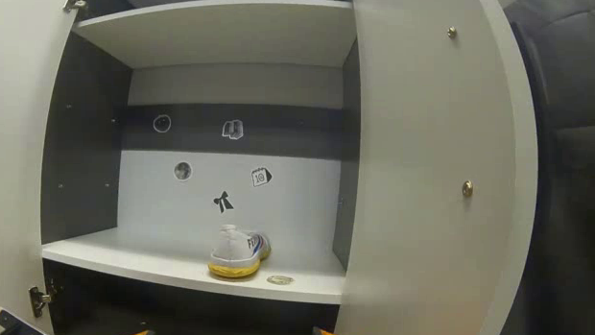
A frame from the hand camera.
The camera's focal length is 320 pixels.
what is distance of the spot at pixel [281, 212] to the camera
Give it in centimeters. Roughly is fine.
63 cm.
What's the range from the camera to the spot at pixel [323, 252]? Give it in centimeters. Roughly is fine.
59 cm.
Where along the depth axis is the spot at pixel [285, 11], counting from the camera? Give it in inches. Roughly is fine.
17 in.
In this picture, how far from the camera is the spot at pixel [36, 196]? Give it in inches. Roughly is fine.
14 in.
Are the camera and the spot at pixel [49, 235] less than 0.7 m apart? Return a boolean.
True
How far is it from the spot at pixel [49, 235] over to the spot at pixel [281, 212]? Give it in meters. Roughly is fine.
0.45 m.
